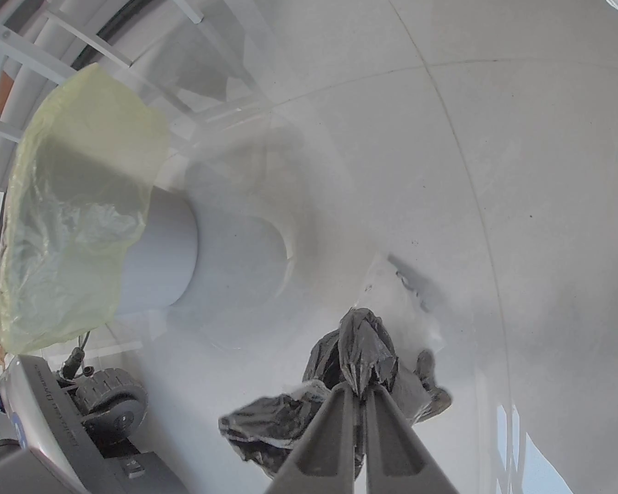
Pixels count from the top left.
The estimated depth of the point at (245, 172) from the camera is 344 mm.
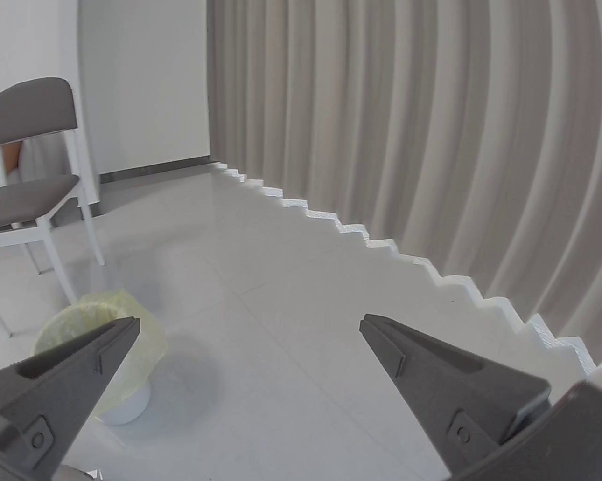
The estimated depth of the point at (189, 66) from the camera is 1717 mm.
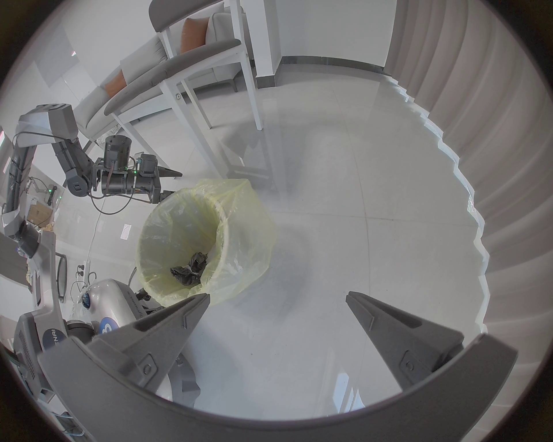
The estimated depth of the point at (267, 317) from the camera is 394 mm.
